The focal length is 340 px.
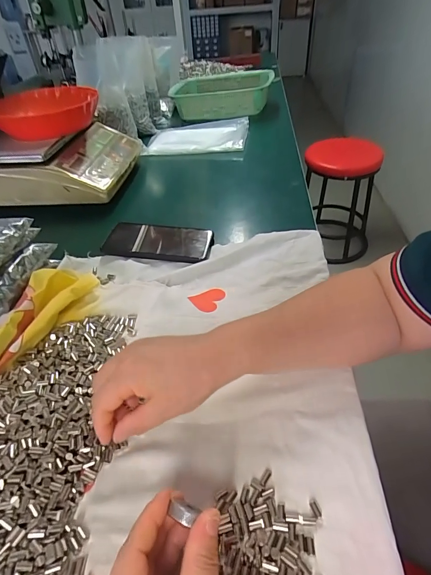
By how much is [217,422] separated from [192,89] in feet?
3.161

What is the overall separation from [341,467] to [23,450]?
262mm

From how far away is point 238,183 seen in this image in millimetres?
670

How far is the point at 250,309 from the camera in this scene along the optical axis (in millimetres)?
418

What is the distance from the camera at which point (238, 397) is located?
32.8cm

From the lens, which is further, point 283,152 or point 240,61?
point 240,61

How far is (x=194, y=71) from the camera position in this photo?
1.364m

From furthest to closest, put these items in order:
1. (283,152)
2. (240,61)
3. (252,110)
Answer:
(240,61) → (252,110) → (283,152)

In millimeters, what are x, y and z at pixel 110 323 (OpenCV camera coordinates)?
(-127, 43, 409)

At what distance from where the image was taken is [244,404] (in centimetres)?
32.3

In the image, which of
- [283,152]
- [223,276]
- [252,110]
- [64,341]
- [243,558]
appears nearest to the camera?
[243,558]

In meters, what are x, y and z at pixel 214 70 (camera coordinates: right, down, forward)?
(-0.004, -0.842, 1.319)

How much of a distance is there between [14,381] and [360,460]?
1.083ft

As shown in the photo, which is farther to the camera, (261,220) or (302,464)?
(261,220)

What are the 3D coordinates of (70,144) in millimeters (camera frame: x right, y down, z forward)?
(-278, -276, 654)

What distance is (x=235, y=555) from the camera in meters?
0.236

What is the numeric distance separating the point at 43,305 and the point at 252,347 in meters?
0.269

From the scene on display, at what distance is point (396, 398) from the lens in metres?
0.495

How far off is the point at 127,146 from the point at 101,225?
0.211 metres

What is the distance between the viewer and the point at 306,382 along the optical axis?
0.333m

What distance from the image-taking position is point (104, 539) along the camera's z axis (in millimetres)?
252

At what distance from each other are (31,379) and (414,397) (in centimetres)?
49.9
